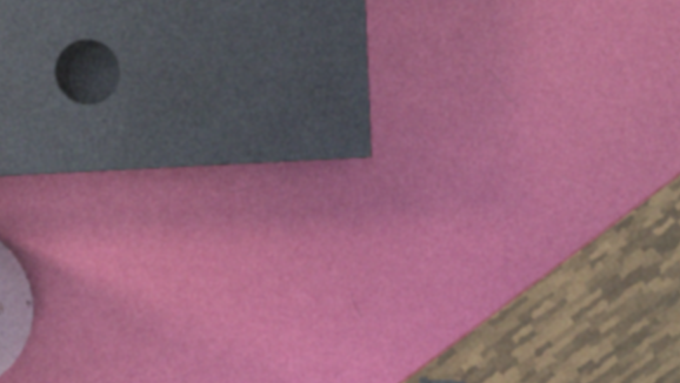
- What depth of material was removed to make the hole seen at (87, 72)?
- 2 cm
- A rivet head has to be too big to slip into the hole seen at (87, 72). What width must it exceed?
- 2 cm
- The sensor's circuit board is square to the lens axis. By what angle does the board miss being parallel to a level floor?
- 6 degrees
